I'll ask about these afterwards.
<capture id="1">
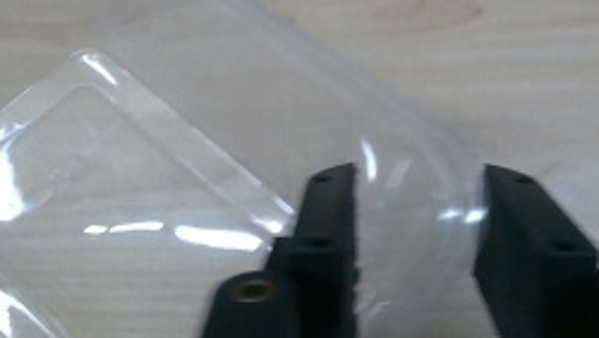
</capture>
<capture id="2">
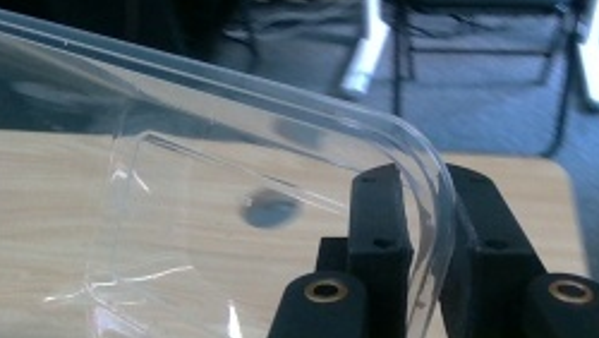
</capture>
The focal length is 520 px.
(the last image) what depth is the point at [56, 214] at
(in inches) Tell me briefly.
The camera is 19.0in from the point at [56, 214].
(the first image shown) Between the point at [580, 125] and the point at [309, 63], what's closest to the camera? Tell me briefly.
That's the point at [580, 125].
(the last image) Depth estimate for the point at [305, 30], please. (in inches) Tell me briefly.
Roughly 83.0in.
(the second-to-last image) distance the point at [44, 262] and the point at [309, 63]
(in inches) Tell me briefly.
Looks like 4.1in.
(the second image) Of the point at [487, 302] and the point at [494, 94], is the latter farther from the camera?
Yes
